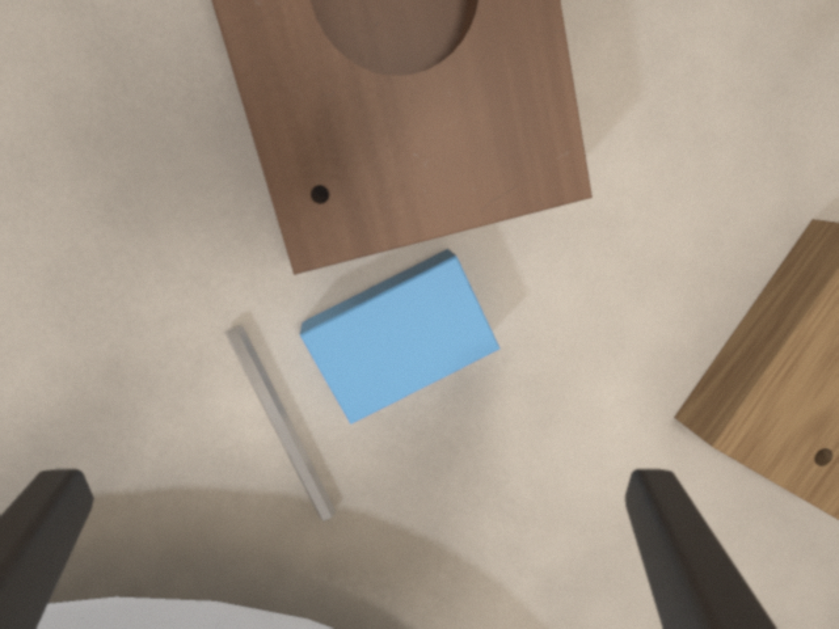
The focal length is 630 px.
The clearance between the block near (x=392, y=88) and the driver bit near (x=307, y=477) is 23 mm.
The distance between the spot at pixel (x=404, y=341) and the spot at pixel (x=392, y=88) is 59 mm.
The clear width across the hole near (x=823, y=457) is 5 mm.
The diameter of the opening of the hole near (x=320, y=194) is 4 mm.
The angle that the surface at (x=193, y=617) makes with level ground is 19°.
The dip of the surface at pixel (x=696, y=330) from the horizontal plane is 0°.
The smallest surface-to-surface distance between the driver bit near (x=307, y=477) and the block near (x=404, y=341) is 14 mm.
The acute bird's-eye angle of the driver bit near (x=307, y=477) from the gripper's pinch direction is 68°.
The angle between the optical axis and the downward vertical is 16°.
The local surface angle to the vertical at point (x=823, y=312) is 90°.
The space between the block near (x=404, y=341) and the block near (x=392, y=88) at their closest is 7 mm.
